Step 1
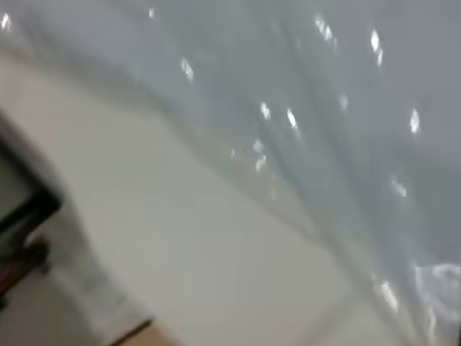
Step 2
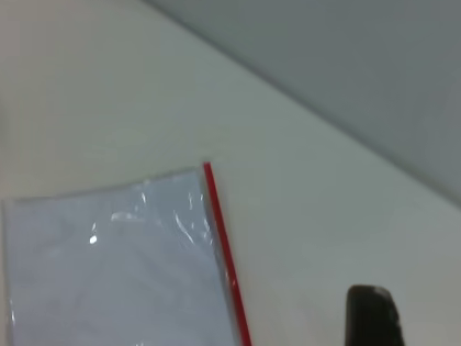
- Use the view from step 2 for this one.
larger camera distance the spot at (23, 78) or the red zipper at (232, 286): spot at (23, 78)
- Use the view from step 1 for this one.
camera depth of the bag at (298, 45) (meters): 0.21
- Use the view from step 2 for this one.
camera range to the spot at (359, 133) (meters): 0.84
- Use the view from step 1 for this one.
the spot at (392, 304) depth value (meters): 0.24
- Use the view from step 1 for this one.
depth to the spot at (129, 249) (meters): 0.29
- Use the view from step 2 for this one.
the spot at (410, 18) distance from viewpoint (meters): 0.65
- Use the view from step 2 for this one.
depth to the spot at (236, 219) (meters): 0.77
